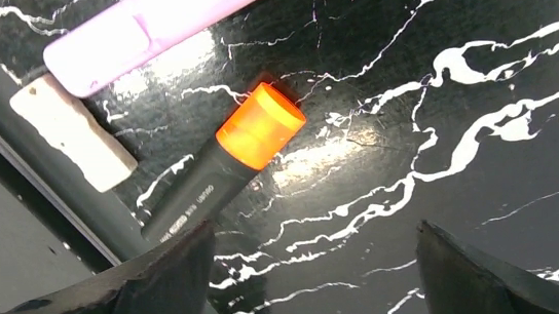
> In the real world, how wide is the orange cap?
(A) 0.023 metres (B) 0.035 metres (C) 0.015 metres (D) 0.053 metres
(B)
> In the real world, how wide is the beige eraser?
0.022 metres
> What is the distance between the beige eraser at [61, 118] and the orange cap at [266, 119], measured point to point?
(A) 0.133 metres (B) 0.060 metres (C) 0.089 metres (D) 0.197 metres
(C)
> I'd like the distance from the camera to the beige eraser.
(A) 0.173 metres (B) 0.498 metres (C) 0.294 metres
(A)
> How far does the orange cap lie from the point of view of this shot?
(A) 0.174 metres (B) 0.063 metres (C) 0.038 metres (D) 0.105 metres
(A)
